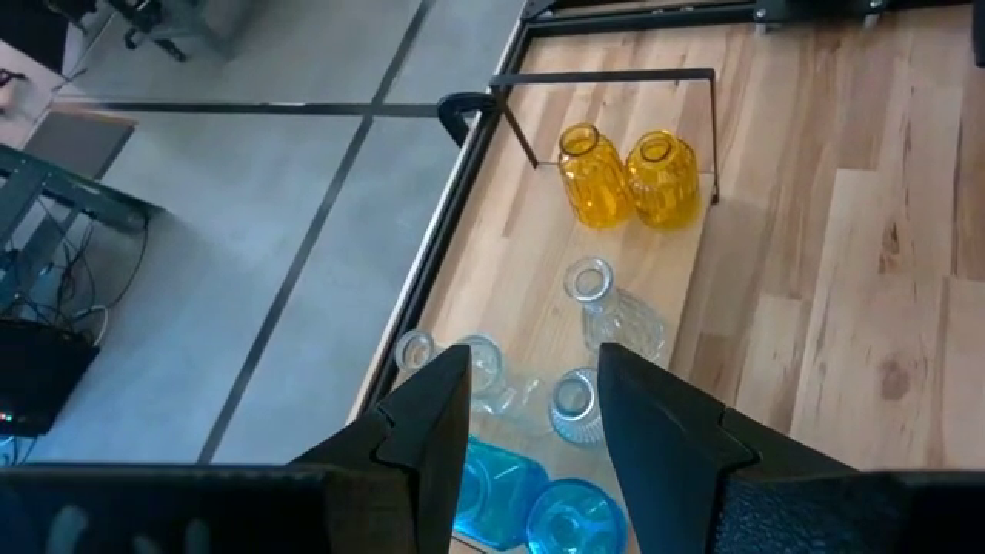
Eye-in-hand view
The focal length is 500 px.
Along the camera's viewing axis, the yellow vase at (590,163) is 439 mm out.
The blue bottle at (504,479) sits 275 mm from the gripper's fingertips.
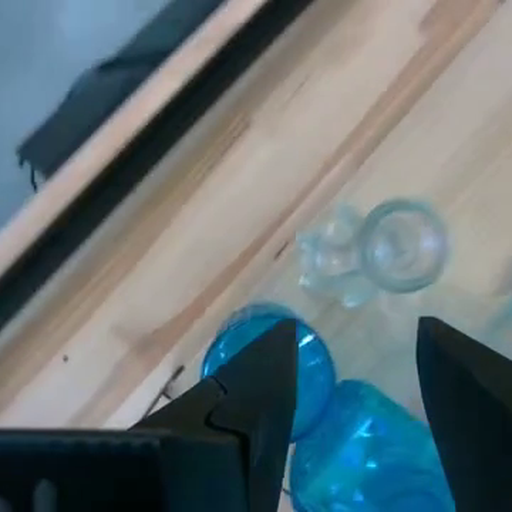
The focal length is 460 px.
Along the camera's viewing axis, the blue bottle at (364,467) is 196 mm out.
